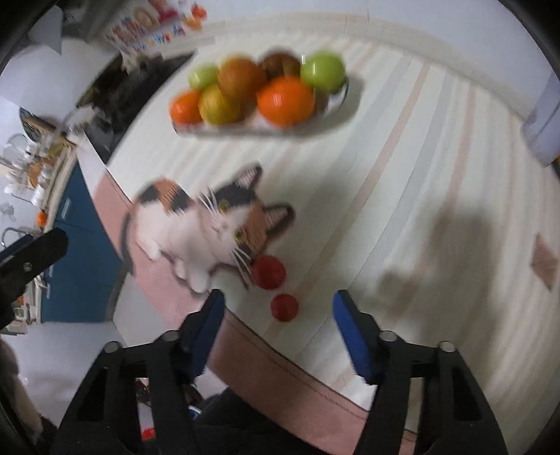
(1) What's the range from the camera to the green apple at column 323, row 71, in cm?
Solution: Around 18.9 cm
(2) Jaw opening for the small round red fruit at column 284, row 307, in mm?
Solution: Around 26 mm
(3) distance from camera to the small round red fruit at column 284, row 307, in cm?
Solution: Around 19.2 cm
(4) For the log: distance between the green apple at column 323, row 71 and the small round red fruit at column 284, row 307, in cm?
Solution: Around 25.6 cm
